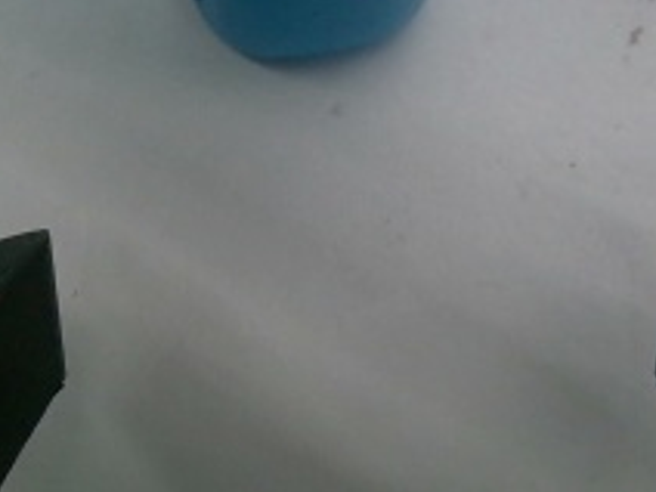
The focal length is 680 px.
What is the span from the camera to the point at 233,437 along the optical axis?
0.11 metres

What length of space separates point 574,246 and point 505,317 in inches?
0.68

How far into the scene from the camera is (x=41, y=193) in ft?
0.40

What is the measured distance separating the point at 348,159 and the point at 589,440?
0.199ft

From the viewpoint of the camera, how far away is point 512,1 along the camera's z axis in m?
0.13

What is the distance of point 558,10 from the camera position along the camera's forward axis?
0.422 feet

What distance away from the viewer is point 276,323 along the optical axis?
11.4 centimetres

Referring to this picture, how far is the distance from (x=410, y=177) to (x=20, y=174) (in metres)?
0.07

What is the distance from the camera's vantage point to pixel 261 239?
0.12m

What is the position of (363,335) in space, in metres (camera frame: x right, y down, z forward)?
(0.006, 0.015, 0.113)

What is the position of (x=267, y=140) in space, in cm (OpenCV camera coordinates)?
(-1.1, -1.9, 12.3)

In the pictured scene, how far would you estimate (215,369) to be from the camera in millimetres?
112

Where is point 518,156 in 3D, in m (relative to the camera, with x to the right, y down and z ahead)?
(0.034, -0.016, 0.121)

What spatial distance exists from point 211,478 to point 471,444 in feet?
0.14

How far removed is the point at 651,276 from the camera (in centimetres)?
11.5

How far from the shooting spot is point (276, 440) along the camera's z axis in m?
0.11

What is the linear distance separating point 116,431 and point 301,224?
46 mm

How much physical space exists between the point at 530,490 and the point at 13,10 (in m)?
0.13
